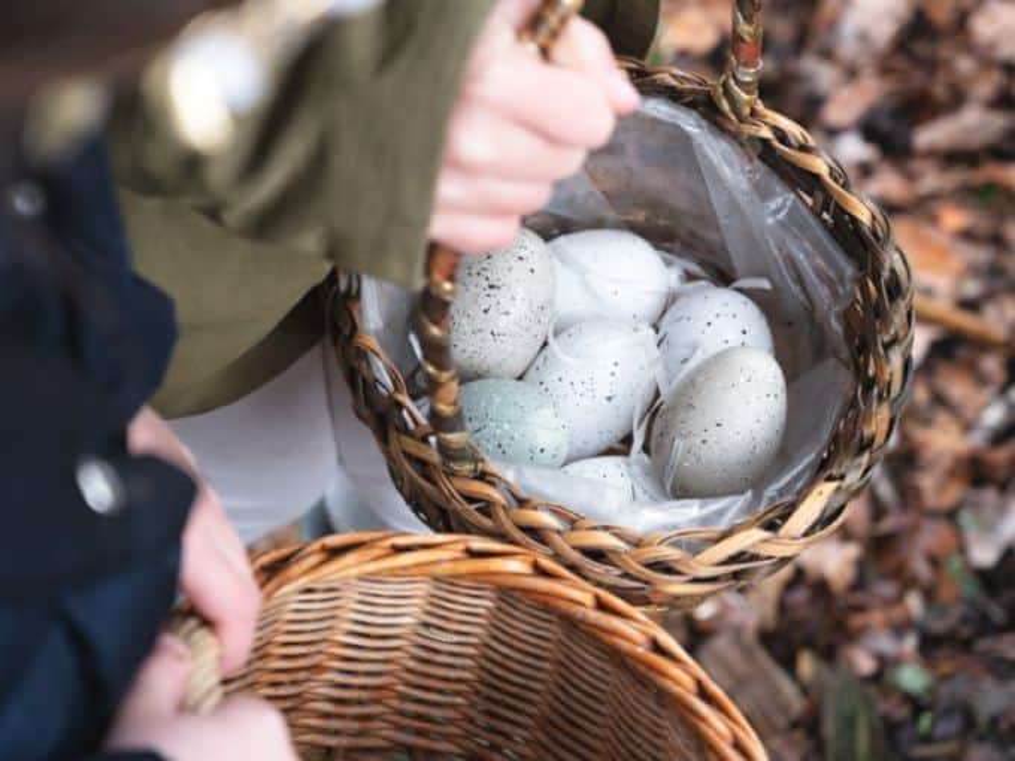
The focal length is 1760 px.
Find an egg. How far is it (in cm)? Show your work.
Pixel: (721, 424)
Endpoints: (672, 494), (769, 354)
Size in pixels = sqrt((769 - 672)**2 + (494 - 354)**2) = 170 px
Real size ~ 6.4 cm
Depth = focal length * real size / size in pixels = 1760 * 6.4 / 170 = 66.3 cm
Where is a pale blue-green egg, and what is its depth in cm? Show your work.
Pixel: (515, 423)
Endpoints: (461, 390), (566, 454)
Size in pixels = sqrt((566 - 461)**2 + (454 - 390)**2) = 123 px
Real size ~ 4.6 cm
Depth = focal length * real size / size in pixels = 1760 * 4.6 / 123 = 65.8 cm
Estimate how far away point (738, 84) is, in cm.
66.1
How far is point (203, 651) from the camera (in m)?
0.489
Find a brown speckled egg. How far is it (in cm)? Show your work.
Pixel: (502, 309)
Endpoints: (470, 379), (532, 232)
Size in pixels = sqrt((532 - 470)**2 + (379 - 232)**2) = 160 px
Real size ~ 6.2 cm
Depth = focal length * real size / size in pixels = 1760 * 6.2 / 160 = 68.2 cm
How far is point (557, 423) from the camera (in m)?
0.666
